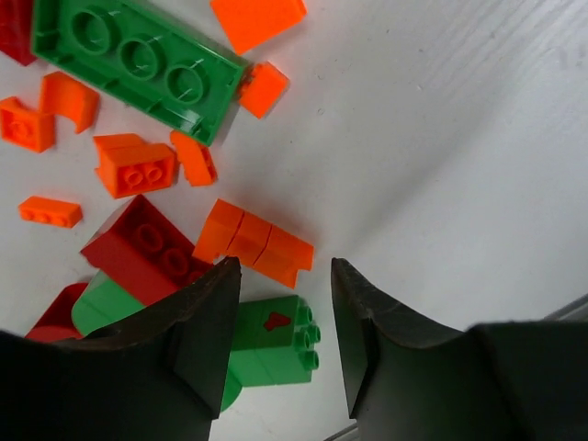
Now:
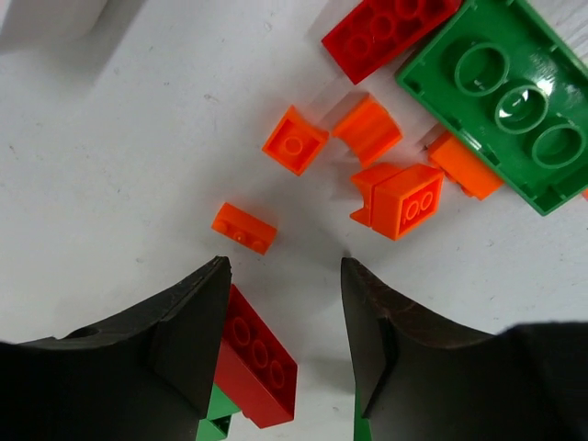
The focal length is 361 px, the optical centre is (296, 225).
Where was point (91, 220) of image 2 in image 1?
out of view
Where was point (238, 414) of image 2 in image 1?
hidden
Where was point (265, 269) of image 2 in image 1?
[85, 241]
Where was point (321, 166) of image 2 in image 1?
[65, 141]
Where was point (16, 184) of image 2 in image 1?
out of view
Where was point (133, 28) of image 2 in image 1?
out of view
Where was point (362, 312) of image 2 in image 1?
on the gripper
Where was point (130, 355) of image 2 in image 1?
on the gripper
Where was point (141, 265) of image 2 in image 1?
out of view
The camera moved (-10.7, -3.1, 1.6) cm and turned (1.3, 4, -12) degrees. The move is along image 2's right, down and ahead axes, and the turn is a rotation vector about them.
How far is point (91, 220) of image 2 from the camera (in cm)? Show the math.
Same point in image 1: out of view, so can't triangulate
Estimated depth ≈ 16.1 cm
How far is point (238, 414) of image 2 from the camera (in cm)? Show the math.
Same point in image 1: hidden, so can't triangulate
Estimated depth ≈ 23.4 cm
